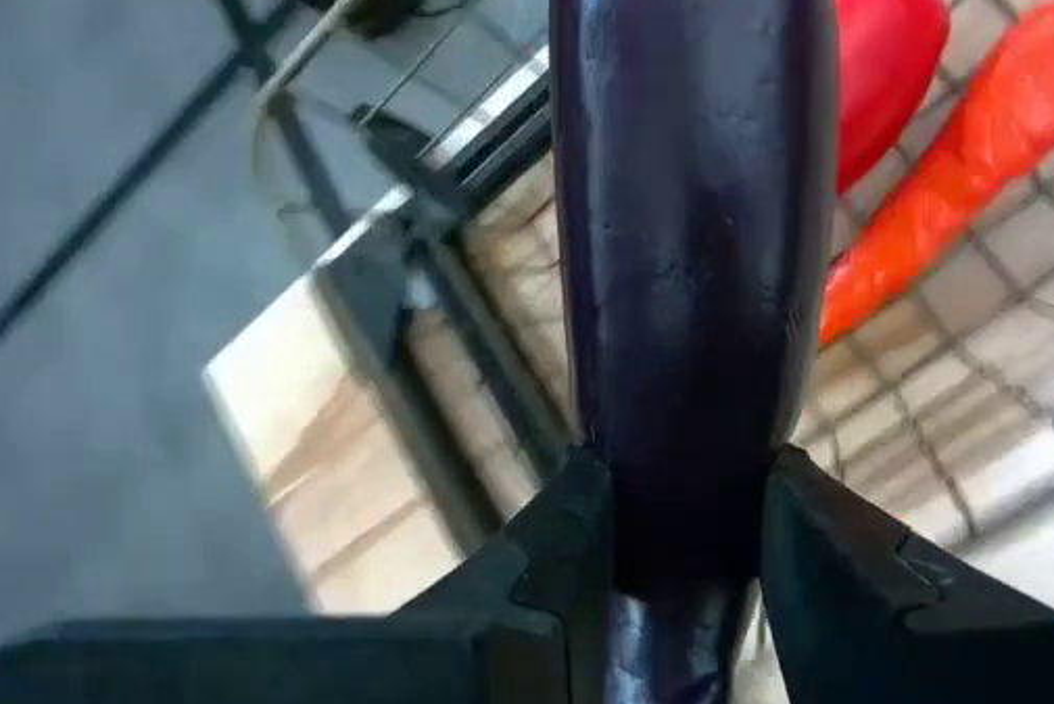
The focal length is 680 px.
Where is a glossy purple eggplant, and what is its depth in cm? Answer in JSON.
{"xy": [693, 55], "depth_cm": 8.2}
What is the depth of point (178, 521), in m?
1.67
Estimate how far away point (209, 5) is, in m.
1.57
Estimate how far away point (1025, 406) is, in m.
0.24
